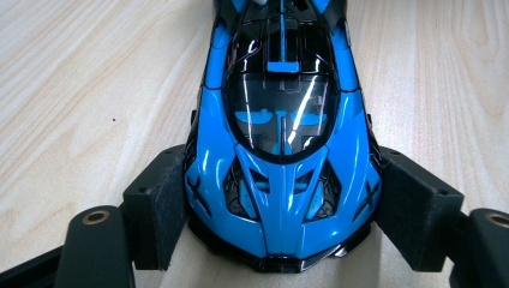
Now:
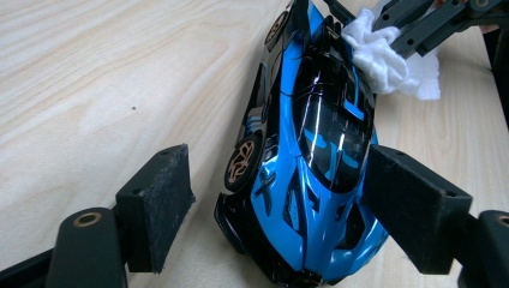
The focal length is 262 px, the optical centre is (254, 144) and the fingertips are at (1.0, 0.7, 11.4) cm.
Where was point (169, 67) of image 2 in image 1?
[142, 69]
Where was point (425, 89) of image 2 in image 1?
out of view
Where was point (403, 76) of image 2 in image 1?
out of view
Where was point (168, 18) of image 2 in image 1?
[135, 21]
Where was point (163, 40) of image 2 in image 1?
[133, 44]
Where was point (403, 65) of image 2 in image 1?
out of view
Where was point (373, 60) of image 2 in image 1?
out of view
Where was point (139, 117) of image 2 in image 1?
[120, 126]
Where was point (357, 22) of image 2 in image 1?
out of view
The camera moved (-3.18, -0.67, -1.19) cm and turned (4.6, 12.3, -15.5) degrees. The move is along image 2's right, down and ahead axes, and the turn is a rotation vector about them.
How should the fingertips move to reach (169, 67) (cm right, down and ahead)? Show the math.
Match in image 1: (142, 69)
Lens distortion: small
Without the rotation = (142, 69) rotated by (-4.6, -12.3, 15.5) degrees = (97, 47)
Shift in x = 97 - 169 = -72 px
Pixels from centre = 97 - 254 = -157 px
Depth = (focal length · move right - pixels from centre · move ahead) / shift = (262 · (-3.18) - (-157) · (-1.19)) / (-72) = (-833.16 - 186.83) / (-72) = -1019.99 / (-72) = 14.2 cm
Right of the camera = (x - centre x) · depth / focal length = (169 - 254) · 14.2 / 262 = -4.6 cm
Down from the camera = (y - centre y) · depth / focal length = (67 - 144) · 14.2 / 262 = -4.2 cm
Offset = (right, down, depth) - fingertips = (-4.6, -4.2, 14.2) - (1.0, 0.7, 11.4) = (-5.6, -4.9, 2.8) cm
Between the fingers? no
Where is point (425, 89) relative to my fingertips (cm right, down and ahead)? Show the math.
Match in image 1: out of view, so can't triangulate
Estimated depth ≈ 14.5 cm
Right of the camera = (x - centre x) · depth / focal length = (425 - 254) · 14.5 / 262 = 9.5 cm
Down from the camera = (y - centre y) · depth / focal length = (89 - 144) · 14.5 / 262 = -3.0 cm
Offset = (right, down, depth) - fingertips = (9.5, -3.0, 14.5) - (1.0, 0.7, 11.4) = (8.5, -3.7, 3.1) cm
Between the fingers? no
